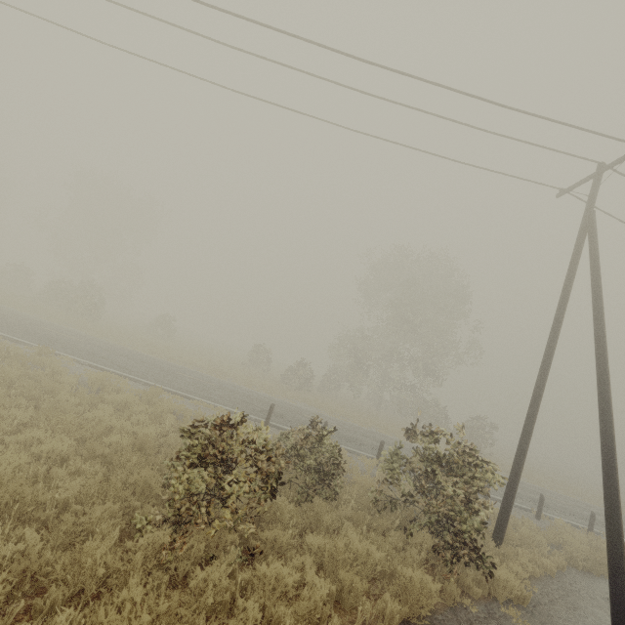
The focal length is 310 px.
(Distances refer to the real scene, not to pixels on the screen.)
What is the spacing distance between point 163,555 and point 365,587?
3202 mm

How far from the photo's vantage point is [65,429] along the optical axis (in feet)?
22.0

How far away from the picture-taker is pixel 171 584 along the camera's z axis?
4383 millimetres

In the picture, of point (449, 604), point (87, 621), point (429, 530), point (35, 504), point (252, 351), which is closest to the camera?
point (87, 621)

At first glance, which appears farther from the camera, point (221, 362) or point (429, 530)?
point (221, 362)

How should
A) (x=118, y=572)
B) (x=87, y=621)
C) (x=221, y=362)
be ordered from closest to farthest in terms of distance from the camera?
(x=87, y=621)
(x=118, y=572)
(x=221, y=362)

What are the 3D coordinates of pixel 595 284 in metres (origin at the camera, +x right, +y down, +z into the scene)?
(7.82, -0.77, 8.65)

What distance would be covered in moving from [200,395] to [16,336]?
8.15m

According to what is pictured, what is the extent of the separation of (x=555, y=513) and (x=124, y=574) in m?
19.4

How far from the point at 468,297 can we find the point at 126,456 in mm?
31337

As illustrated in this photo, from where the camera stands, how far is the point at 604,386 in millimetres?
7441

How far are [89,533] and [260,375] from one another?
26512 millimetres

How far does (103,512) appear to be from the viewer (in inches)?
197

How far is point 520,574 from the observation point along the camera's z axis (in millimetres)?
8398

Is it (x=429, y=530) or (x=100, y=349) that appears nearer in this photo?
(x=429, y=530)

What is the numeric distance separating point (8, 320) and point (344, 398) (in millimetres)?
27876

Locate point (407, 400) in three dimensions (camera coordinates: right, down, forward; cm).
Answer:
(883, 820, 2898)

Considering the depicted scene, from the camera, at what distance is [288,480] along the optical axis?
775cm

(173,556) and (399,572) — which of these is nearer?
(173,556)

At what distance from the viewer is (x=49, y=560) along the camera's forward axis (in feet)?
12.8

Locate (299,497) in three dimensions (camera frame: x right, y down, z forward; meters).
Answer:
(-0.31, 4.38, 7.40)

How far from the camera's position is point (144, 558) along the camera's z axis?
441cm

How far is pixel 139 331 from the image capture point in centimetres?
3081
